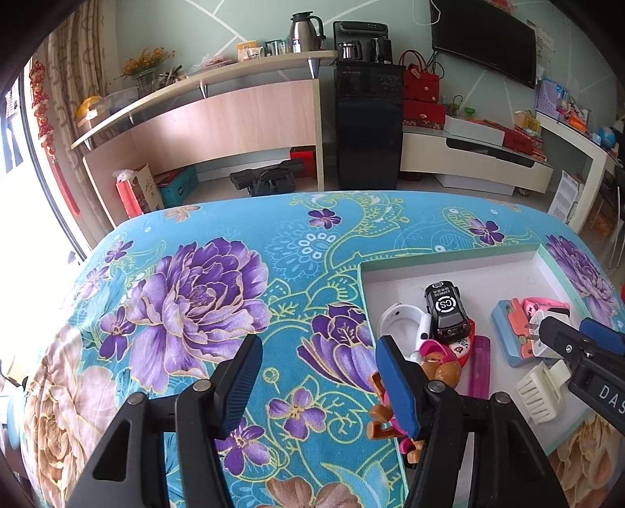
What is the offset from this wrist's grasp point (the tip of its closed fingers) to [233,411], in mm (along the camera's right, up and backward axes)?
(-29, -13, 59)

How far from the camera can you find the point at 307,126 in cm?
113.9

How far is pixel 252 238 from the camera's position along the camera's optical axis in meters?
0.31

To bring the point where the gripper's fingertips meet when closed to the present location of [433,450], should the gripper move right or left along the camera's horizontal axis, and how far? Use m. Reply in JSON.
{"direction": "right", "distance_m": 0.031}

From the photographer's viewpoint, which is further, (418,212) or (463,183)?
(463,183)

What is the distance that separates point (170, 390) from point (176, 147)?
152.6cm

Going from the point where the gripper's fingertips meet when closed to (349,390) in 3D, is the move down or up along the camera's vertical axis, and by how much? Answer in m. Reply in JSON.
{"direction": "down", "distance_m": 0.057}

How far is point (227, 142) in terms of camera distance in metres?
1.18

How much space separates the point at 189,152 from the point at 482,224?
5.040ft

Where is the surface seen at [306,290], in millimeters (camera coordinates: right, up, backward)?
(-11, -16, -247)

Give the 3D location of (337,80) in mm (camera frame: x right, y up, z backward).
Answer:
(93, 884, -818)

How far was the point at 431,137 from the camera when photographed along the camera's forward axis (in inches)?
39.77

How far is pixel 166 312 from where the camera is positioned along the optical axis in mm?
232

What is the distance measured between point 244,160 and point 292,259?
144.4 cm

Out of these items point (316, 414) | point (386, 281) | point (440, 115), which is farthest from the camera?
point (440, 115)

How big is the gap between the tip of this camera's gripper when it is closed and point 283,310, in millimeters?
106

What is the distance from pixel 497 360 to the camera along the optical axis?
168 mm

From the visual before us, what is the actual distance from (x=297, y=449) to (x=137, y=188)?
4.541ft

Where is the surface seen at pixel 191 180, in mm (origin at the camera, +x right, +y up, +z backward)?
(-878, 662, -1413)

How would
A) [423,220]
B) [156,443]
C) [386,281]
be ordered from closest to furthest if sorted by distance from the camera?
[156,443] < [386,281] < [423,220]

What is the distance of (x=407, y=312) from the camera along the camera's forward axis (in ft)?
0.67

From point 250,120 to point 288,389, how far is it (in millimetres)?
1363

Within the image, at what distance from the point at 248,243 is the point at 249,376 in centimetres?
23.2

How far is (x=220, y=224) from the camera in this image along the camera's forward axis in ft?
1.11

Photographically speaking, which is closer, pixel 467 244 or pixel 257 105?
pixel 467 244

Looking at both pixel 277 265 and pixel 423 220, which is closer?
pixel 277 265

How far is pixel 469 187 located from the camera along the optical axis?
1253mm
